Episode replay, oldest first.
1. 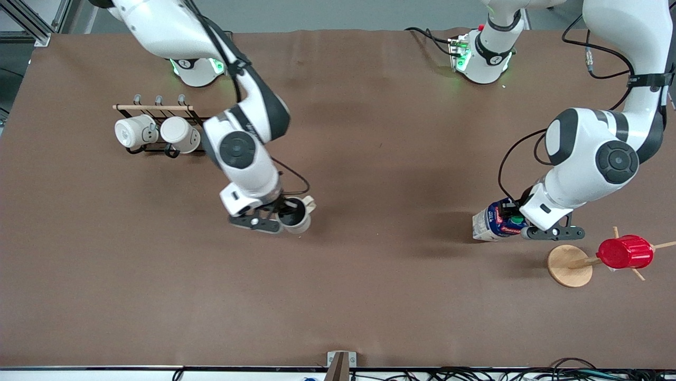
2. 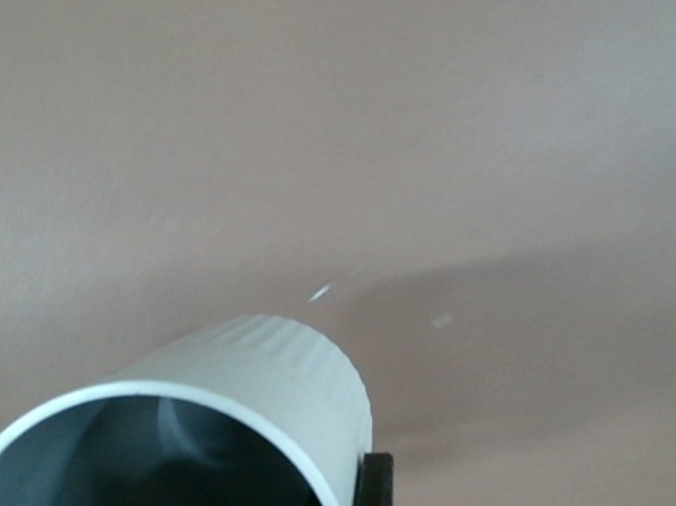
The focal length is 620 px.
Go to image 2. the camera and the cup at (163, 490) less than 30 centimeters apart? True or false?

True

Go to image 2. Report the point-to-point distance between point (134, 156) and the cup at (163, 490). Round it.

16 centimeters

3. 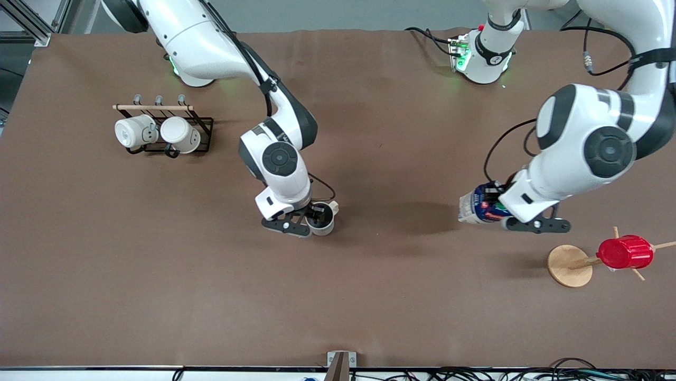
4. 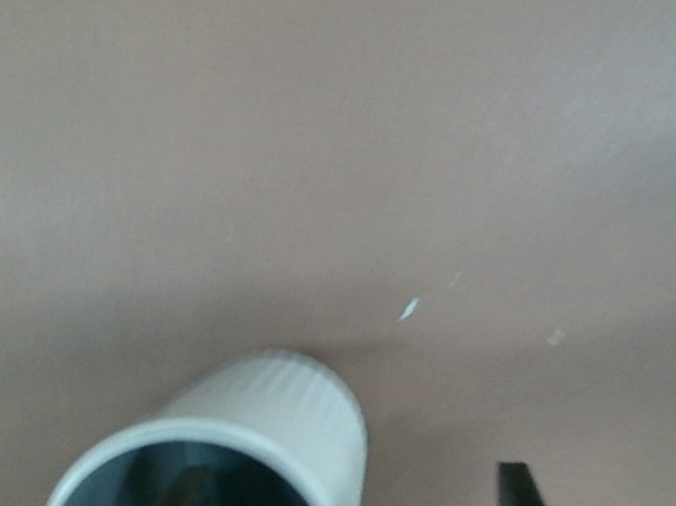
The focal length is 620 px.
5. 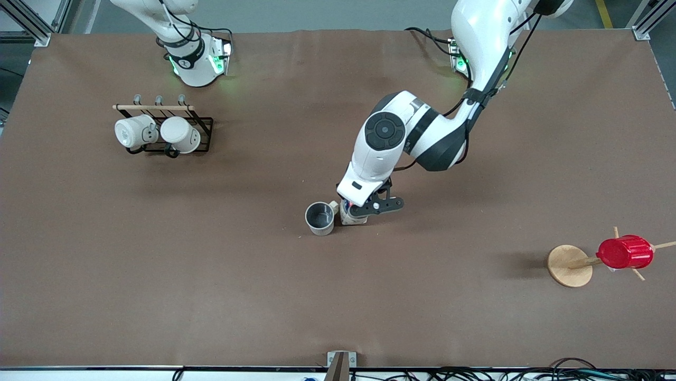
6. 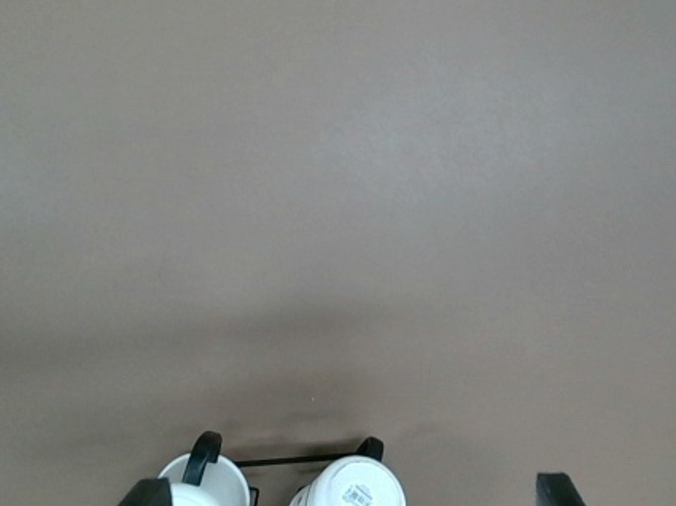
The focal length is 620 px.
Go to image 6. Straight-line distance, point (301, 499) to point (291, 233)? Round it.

27 centimeters

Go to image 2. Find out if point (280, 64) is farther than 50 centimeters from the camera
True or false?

False

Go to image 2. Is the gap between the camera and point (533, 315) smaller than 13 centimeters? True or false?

False

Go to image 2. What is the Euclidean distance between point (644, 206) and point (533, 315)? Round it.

7 centimeters

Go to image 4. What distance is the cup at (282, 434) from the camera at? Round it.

17 centimeters

